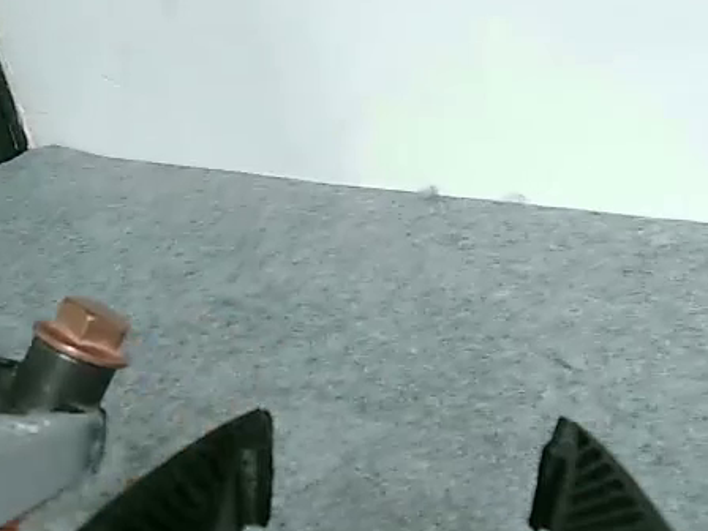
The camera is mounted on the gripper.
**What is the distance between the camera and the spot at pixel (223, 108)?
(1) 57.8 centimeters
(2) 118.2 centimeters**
1

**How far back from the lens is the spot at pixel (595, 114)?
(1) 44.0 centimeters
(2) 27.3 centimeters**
1

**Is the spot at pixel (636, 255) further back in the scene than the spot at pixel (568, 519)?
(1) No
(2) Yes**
2

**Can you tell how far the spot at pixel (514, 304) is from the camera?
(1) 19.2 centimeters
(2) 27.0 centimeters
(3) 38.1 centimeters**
3

